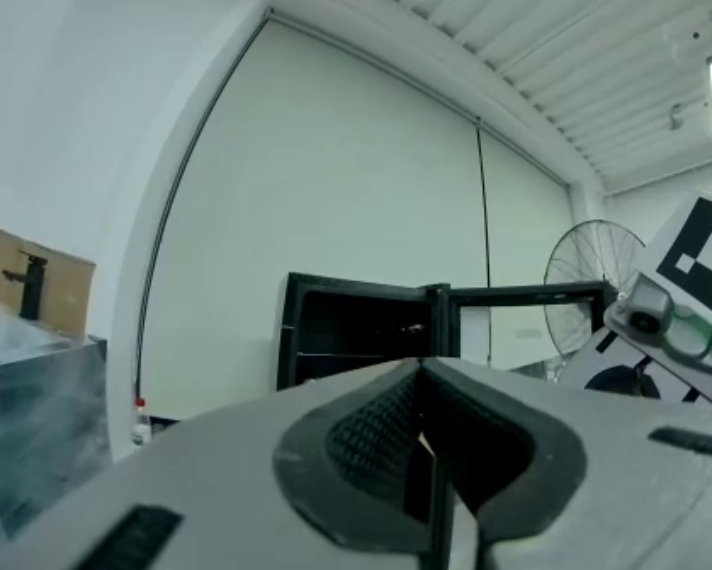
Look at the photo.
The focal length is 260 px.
direct distance point (566, 26)–point (306, 169) (mm)	2041
deeper object, point (277, 82) vs point (493, 116)	point (493, 116)
proximity winner point (566, 26) vs point (522, 97)	point (566, 26)
camera depth of point (566, 21) (mm)	768
distance from point (277, 82) to point (566, 21) (mm)	1967
point (498, 375) z distance from camera (mm)	87
